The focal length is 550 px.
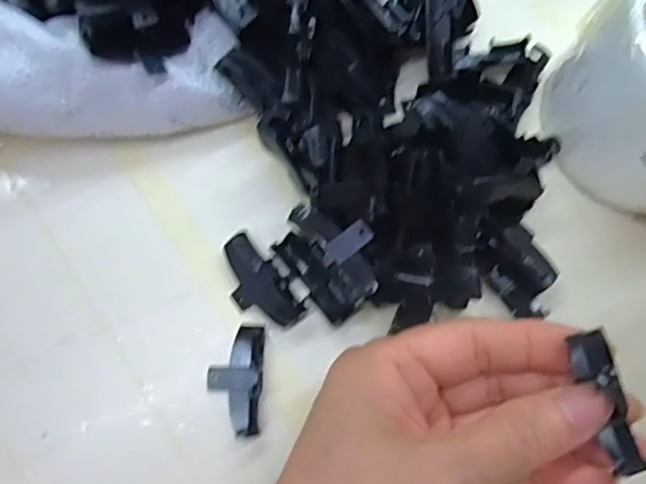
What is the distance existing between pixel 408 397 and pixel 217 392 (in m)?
0.080

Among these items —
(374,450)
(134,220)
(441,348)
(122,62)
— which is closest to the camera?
(374,450)

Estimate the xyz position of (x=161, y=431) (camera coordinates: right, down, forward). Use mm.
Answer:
(-62, 73, 212)

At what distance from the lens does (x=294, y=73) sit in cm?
20.7

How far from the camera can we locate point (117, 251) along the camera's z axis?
22.7 cm

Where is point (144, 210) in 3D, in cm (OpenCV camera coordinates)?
(-7.5, -1.3, 23.1)

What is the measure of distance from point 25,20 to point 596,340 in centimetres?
21.9

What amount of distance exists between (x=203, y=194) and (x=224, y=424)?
0.093 meters

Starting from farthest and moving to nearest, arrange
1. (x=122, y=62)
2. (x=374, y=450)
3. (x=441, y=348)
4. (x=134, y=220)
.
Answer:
(x=134, y=220), (x=122, y=62), (x=441, y=348), (x=374, y=450)

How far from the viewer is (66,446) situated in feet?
0.687

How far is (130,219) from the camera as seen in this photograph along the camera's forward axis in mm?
230

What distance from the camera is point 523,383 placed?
0.183m

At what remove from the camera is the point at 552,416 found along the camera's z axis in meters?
0.163

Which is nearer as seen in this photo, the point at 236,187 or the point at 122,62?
the point at 122,62

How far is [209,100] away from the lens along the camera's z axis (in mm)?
222

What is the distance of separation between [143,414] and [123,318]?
0.125 feet

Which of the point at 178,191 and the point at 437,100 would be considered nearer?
the point at 437,100

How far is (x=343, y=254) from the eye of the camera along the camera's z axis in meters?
0.202

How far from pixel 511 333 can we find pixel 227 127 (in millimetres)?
142

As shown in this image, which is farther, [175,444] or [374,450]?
[175,444]

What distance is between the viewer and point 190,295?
222 millimetres

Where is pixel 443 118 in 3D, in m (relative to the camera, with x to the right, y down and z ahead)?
(0.044, -0.045, 0.201)

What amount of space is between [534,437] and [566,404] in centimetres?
1.5
